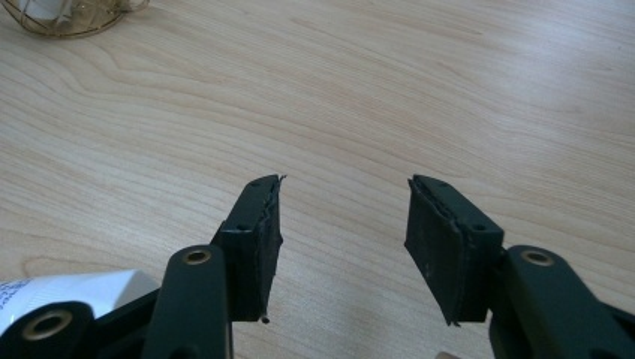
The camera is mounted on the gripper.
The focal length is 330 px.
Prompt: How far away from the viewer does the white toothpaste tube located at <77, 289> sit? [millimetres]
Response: 97 mm

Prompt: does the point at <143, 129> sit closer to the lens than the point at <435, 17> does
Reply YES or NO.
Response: YES

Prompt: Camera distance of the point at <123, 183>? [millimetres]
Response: 160 mm

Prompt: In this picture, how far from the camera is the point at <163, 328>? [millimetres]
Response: 50 mm

